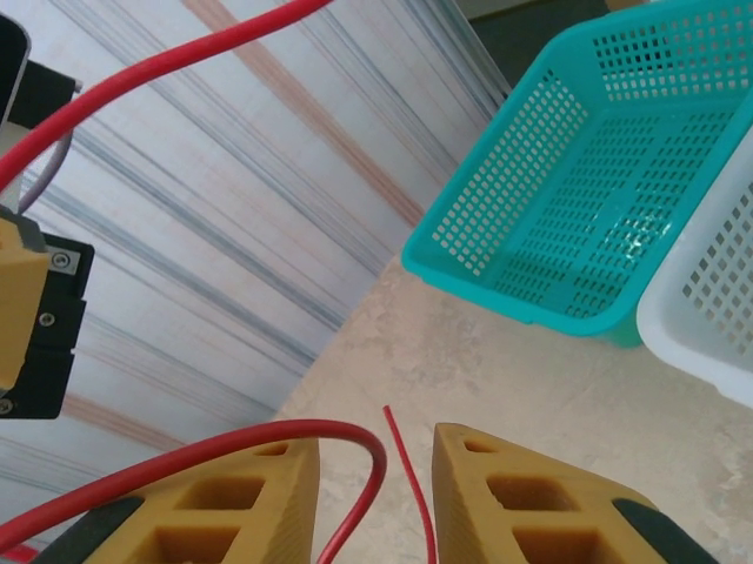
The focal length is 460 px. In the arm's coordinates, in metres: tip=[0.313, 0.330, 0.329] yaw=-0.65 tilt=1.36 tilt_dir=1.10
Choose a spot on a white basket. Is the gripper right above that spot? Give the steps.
White basket: at (697, 302)
Where the gripper would land: (377, 446)
Error right in the picture ≈ 0.079 m
Error up in the picture ≈ 0.168 m
Picture right, in the arm's axes = (cos(yaw), sin(yaw)) = (cos(-0.65), sin(-0.65)) = (0.796, -0.605)
Picture up, in the arm's axes = (-sin(yaw), cos(yaw)) = (0.605, 0.796)
Move = error right × picture right + error up × picture up = 0.079 × (0.796, -0.605) + 0.168 × (0.605, 0.796) = (0.165, 0.086) m
New position = tip + move = (0.313, 0.330) + (0.165, 0.086) = (0.478, 0.416) m
Distance to move = √(0.165² + 0.086²) = 0.186 m
Lined up (within 0.02 m)? 0.186 ≥ 0.02, so no
